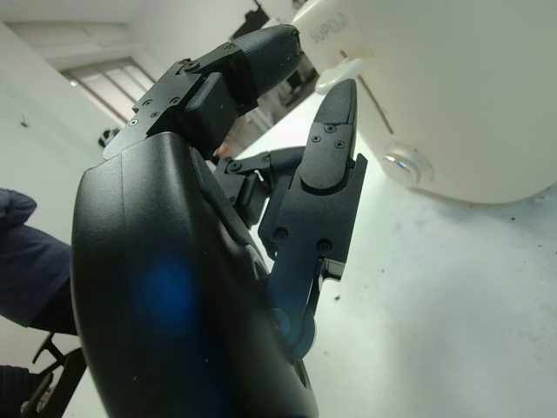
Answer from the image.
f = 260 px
> Is it the case that the surface at [411, 344] is closer to the camera than the small round knob?
yes
> Estimate the distance between the camera and the surface at [535, 315]. A rough figure will do. Reply in plain English.
The camera is separated from the surface at [535, 315] by 12 centimeters.
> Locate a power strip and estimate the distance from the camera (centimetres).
I don't see the power strip anywhere in the frame.
> Of the two, the surface at [416, 37] and the surface at [516, 204], which is closest to the camera? Reply in plain English.
Between the surface at [416, 37] and the surface at [516, 204], the one that comes first in depth is the surface at [416, 37].
